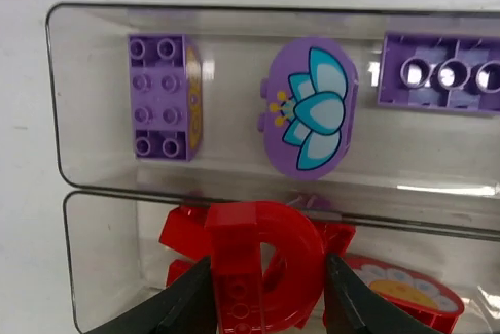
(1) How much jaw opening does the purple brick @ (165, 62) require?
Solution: 3.6 centimetres
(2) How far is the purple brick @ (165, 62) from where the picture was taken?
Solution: 20.6 centimetres
